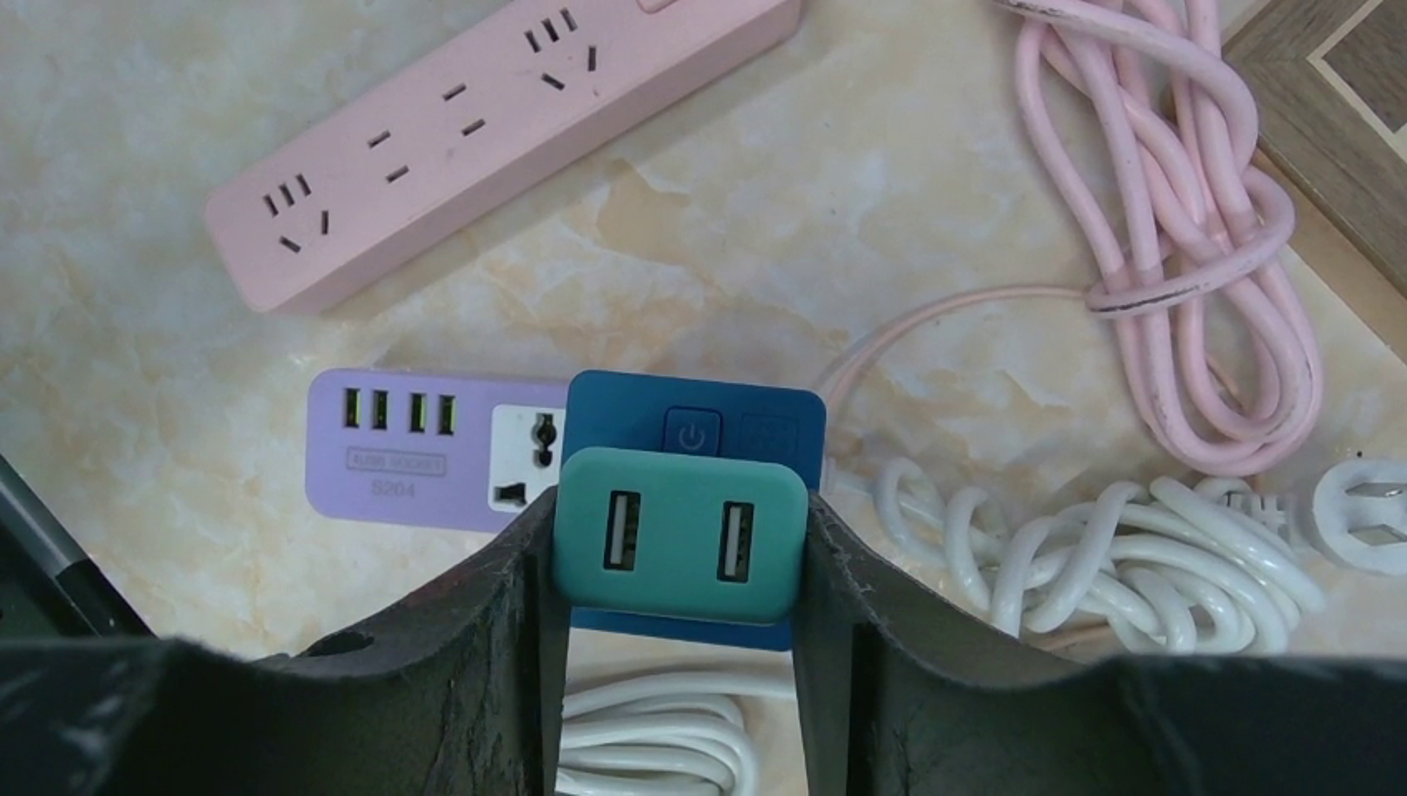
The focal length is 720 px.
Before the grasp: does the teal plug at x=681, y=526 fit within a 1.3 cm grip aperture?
no
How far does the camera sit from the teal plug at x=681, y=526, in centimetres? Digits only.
11.5
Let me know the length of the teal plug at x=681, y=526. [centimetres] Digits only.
4.0
